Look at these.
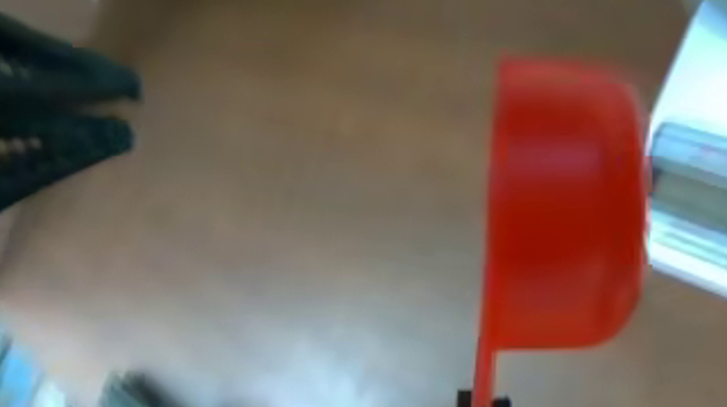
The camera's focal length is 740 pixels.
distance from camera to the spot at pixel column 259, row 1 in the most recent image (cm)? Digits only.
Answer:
67.5
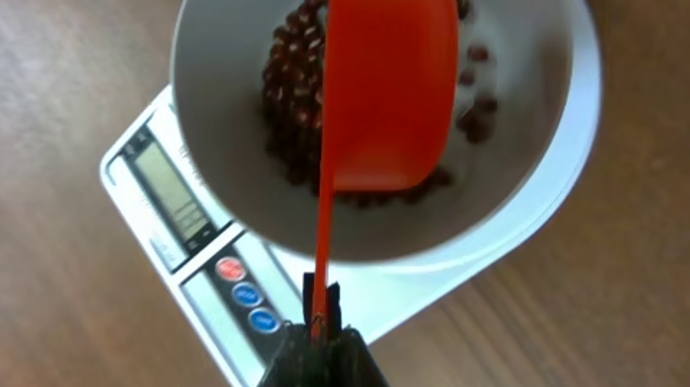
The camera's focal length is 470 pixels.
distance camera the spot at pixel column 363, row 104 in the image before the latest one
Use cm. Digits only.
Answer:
53.3
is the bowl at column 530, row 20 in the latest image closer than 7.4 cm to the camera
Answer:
no
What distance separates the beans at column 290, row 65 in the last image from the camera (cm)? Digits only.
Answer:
17.6
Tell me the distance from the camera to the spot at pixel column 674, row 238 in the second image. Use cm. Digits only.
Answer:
19.4
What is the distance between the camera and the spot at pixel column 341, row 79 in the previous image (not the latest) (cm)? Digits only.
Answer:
55.8
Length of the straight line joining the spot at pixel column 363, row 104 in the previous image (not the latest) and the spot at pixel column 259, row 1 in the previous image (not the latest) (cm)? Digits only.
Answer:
20.0
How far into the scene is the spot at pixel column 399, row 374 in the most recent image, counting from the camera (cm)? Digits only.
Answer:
22.4
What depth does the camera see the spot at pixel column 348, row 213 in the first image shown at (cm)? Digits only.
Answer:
51.3
